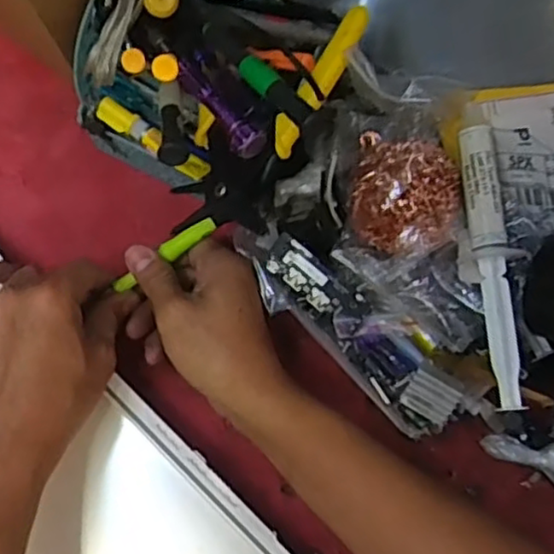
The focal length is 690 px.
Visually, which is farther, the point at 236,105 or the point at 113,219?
the point at 113,219

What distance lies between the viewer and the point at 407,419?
1.300ft

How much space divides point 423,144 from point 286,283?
110 mm

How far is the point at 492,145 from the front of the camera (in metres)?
0.372

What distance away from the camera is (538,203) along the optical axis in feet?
1.248

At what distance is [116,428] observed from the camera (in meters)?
0.408

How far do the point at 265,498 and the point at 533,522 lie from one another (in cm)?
16.2

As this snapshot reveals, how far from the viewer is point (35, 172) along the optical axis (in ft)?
1.551

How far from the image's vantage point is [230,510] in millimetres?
393

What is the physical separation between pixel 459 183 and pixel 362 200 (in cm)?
5.4

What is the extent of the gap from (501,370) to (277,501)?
0.162 meters

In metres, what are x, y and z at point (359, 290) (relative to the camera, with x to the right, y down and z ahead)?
(0.046, 0.008, 0.390)

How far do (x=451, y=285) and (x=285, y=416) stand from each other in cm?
11.3

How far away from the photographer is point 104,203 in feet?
1.541

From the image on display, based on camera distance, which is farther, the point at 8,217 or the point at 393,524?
the point at 8,217

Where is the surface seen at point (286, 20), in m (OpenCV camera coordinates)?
(0.005, -0.138, 0.368)

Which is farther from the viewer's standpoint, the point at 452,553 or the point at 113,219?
the point at 113,219

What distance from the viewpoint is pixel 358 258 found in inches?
15.05

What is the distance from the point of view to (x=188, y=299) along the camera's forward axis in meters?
0.388

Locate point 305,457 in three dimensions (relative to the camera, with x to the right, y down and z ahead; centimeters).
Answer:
(1.5, 9.6, 36.8)

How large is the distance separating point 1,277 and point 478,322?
0.273 metres
